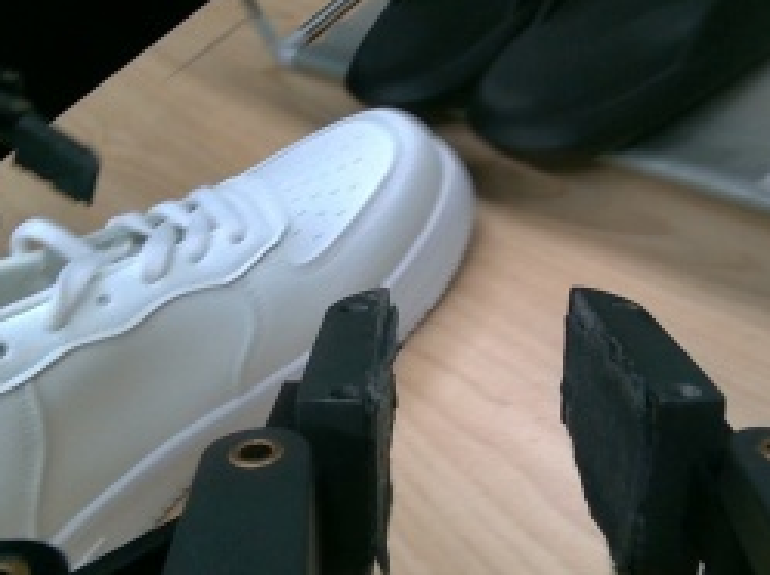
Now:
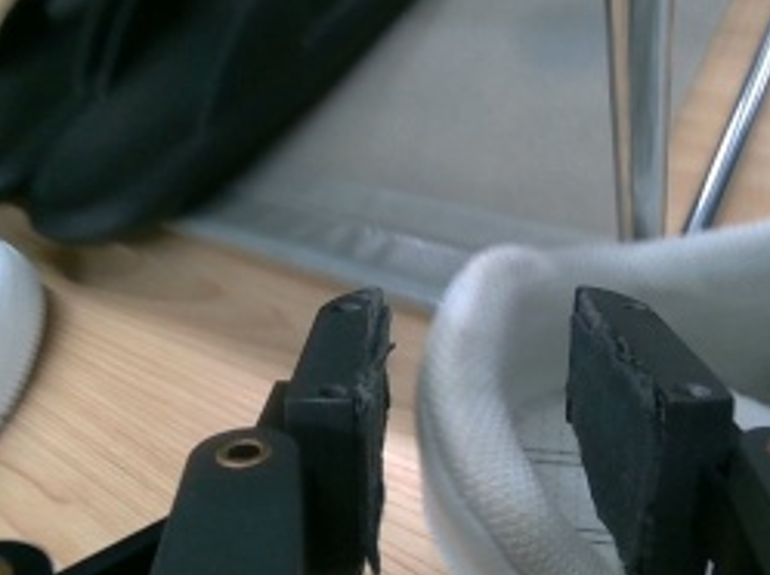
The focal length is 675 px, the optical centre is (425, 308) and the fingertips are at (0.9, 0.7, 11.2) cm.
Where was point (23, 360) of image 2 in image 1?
[455, 261]
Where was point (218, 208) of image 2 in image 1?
[665, 147]
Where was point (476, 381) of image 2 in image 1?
out of view
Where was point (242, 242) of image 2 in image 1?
[703, 182]
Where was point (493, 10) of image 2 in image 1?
out of view
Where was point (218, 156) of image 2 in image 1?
[690, 88]
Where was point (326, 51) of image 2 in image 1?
out of view
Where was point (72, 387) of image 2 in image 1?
[500, 298]
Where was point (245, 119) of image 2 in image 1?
[721, 57]
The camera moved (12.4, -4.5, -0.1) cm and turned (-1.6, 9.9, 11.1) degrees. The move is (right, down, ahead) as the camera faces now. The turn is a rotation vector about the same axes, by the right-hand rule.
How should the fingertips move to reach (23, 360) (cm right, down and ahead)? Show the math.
Same point in image 1: (455, 261)
Lens distortion: small
With the camera's turn undone = (455, 261) rotated by (1.6, -9.9, -11.1) degrees = (327, 248)
Shift in x = 327 - 23 = 304 px
Pixels from centre = 327 - 425 = -98 px
Depth = (focal length · move right - pixels from centre · move ahead) / shift = (675 · 12.4 - (-98) · (-0.1)) / 304 = (8370 - 9.8) / 304 = 8360.2 / 304 = 27.5 cm
Right of the camera = (x - centre x) · depth / focal length = (23 - 425) · 27.5 / 675 = -16.4 cm
Down from the camera = (y - centre y) · depth / focal length = (360 - 308) · 27.5 / 675 = 2.1 cm
Offset = (right, down, depth) - fingertips = (-16.4, 2.1, 27.5) - (0.9, 0.7, 11.2) = (-17.3, 1.4, 16.3) cm
Between the fingers? no
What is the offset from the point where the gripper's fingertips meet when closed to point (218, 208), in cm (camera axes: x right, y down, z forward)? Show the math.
Same point in image 1: (665, 147)
Lens distortion: small
With the camera's turn undone = (665, 147) rotated by (1.6, -9.9, -11.1) degrees = (507, 103)
Shift in x = 507 - 218 = 289 px
Pixels from centre = 507 - 425 = 82 px
Depth = (focal length · move right - pixels from centre · move ahead) / shift = (675 · 12.4 - 82 · (-0.1)) / 289 = (8370 - (-8.2)) / 289 = 8378.2 / 289 = 29.0 cm
Right of the camera = (x - centre x) · depth / focal length = (218 - 425) · 29.0 / 675 = -8.9 cm
Down from the camera = (y - centre y) · depth / focal length = (208 - 308) · 29.0 / 675 = -4.3 cm
Offset = (right, down, depth) - fingertips = (-8.9, -4.3, 29.0) - (0.9, 0.7, 11.2) = (-9.8, -5.0, 17.8) cm
Between the fingers? no
